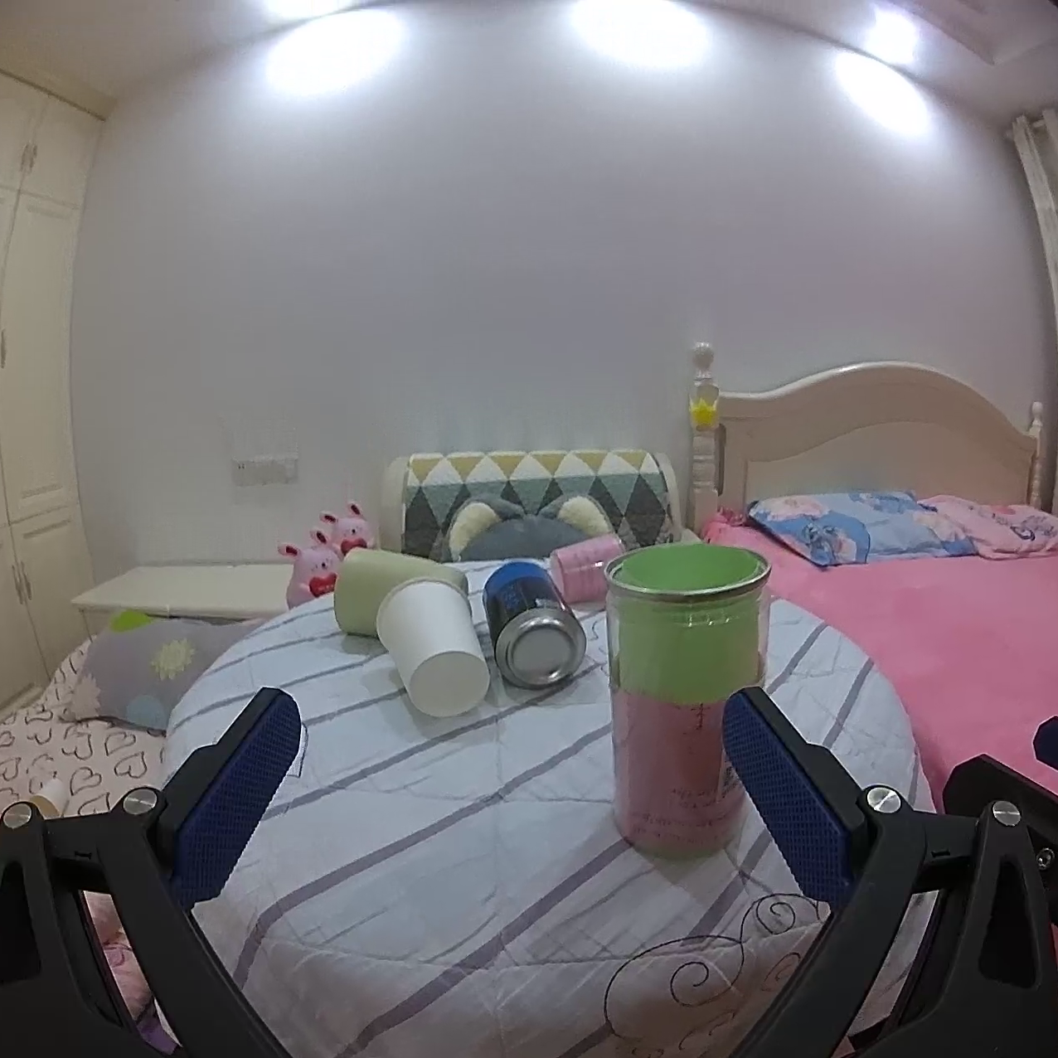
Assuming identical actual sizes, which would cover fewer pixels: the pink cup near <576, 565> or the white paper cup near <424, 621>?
The pink cup.
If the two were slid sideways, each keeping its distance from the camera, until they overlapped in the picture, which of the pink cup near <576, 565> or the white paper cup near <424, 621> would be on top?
The white paper cup.
